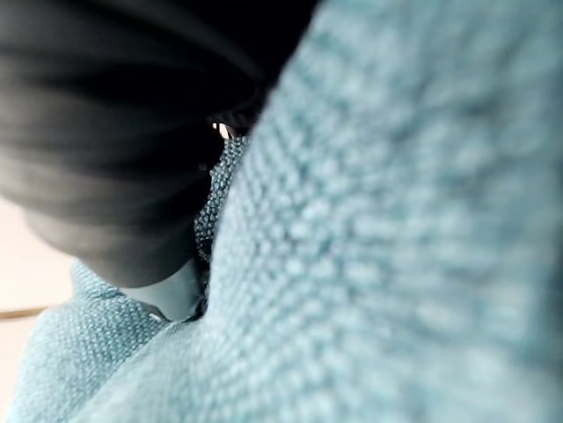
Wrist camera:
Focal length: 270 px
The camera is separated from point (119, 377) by 0.08 m.
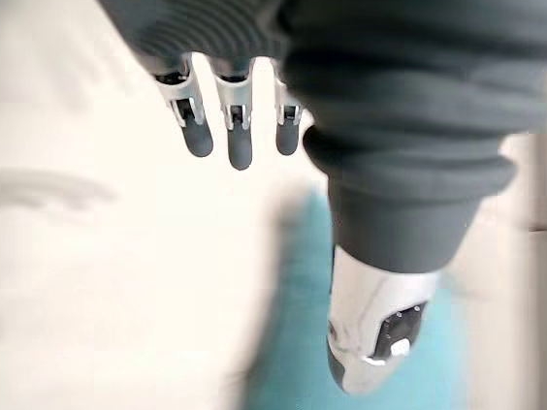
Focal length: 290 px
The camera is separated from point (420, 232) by 0.06 m.
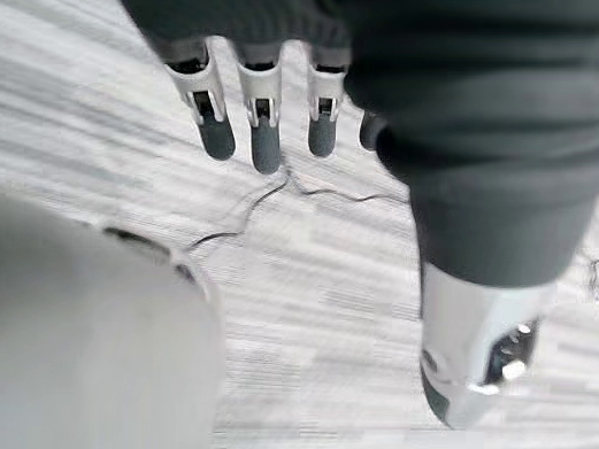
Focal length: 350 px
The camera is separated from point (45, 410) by 0.12 m.
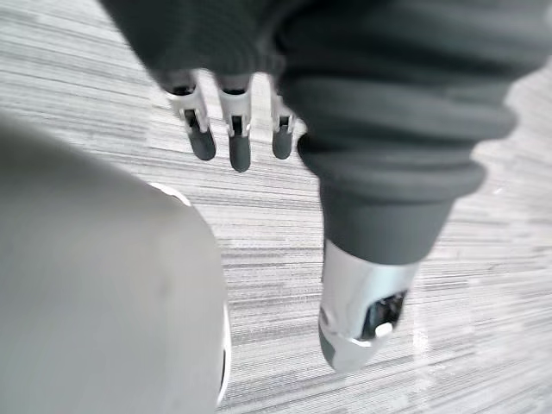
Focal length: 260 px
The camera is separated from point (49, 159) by 0.12 m.
